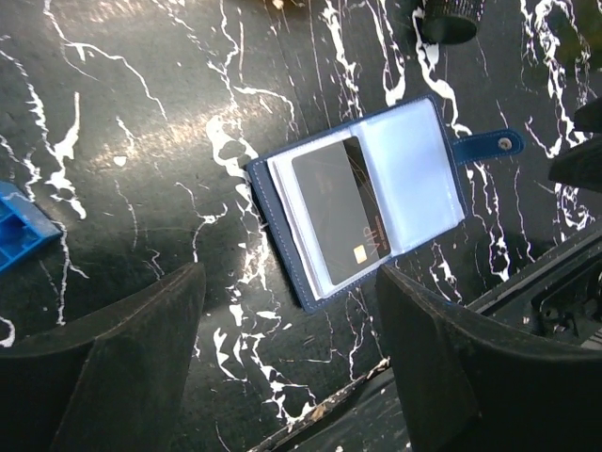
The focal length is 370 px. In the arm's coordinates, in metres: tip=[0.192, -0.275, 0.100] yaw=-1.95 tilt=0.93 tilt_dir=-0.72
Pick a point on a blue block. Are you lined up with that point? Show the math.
Blue block: at (20, 214)
Where the gripper would land, going straight down: (234, 256)
Error right in the image ≈ -0.103 m
Error up in the image ≈ 0.024 m
Image right, in the arm's axes = (cos(yaw), sin(yaw)) = (cos(-1.95), sin(-1.95)) = (-0.370, -0.929)
Image up, in the arm's axes = (-sin(yaw), cos(yaw)) = (0.929, -0.370)
Move = error right × image right + error up × image up = -0.103 × (-0.370, -0.929) + 0.024 × (0.929, -0.370) = (0.060, 0.087) m
Goal = tip + move = (0.192, -0.275) + (0.060, 0.087) = (0.252, -0.188) m
Length of the move = √(0.060² + 0.087²) = 0.106 m
Lined up (within 0.02 m)? 0.106 ≥ 0.02, so no
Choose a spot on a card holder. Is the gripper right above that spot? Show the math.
Card holder: at (412, 160)
Where the gripper would land, going straight down: (234, 256)
Error right in the image ≈ 0.122 m
Error up in the image ≈ 0.065 m
Image right, in the arm's axes = (cos(yaw), sin(yaw)) = (cos(-1.95), sin(-1.95)) = (-0.370, -0.929)
Image up, in the arm's axes = (-sin(yaw), cos(yaw)) = (0.929, -0.370)
Move = error right × image right + error up × image up = 0.122 × (-0.370, -0.929) + 0.065 × (0.929, -0.370) = (0.015, -0.137) m
Goal = tip + move = (0.192, -0.275) + (0.015, -0.137) = (0.207, -0.412) m
Length of the move = √(0.015² + (-0.137)²) = 0.138 m
Lined up (within 0.02 m)? 0.138 ≥ 0.02, so no
